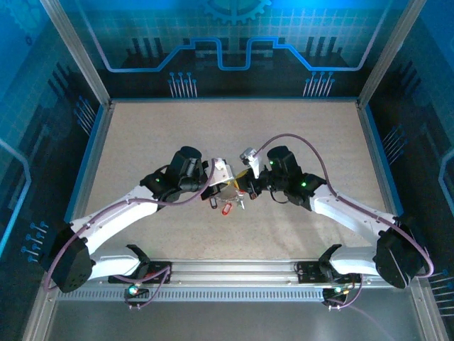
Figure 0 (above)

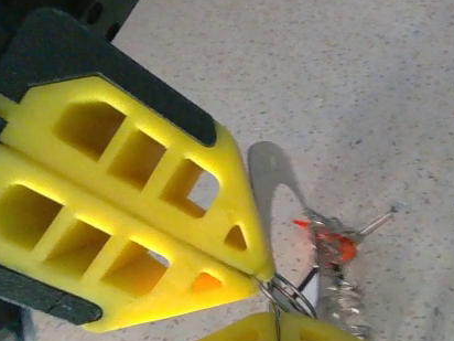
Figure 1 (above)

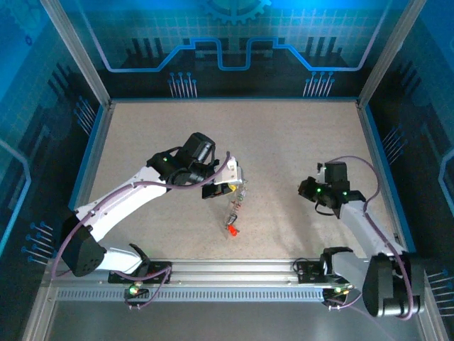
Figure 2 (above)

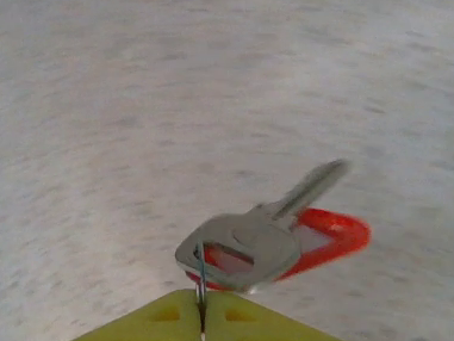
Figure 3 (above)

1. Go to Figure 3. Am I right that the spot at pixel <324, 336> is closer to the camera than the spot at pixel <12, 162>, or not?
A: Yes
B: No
A
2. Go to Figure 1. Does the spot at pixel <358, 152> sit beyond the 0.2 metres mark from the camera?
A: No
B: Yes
B
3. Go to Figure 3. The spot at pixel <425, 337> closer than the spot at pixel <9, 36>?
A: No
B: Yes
B
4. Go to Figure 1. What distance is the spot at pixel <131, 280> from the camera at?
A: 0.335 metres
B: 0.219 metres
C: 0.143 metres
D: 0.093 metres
D
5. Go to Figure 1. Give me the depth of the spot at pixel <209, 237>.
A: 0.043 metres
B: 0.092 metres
B
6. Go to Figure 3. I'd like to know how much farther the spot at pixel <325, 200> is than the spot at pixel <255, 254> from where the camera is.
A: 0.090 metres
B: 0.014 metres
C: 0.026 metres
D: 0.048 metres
D
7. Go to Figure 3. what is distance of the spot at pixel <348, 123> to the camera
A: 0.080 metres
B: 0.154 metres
B
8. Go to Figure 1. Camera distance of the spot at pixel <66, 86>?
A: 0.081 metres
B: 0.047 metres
A
